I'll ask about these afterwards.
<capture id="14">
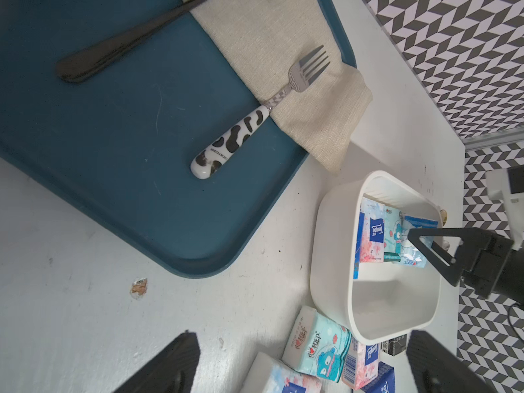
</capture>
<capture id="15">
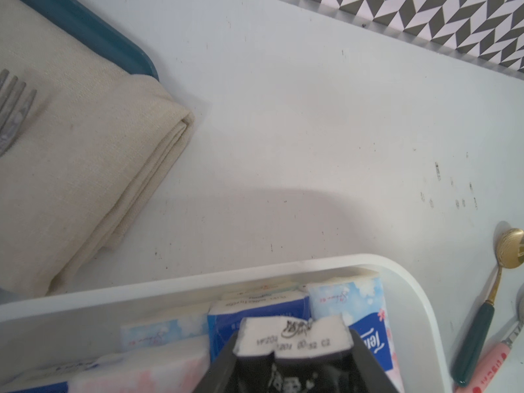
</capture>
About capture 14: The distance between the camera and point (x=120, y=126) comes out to 15.8 centimeters.
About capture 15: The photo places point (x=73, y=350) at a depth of 13.4 centimeters.
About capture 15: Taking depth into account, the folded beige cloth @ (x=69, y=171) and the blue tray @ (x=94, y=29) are 11.5 centimeters apart.
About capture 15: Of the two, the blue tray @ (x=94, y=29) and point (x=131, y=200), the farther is the blue tray @ (x=94, y=29).
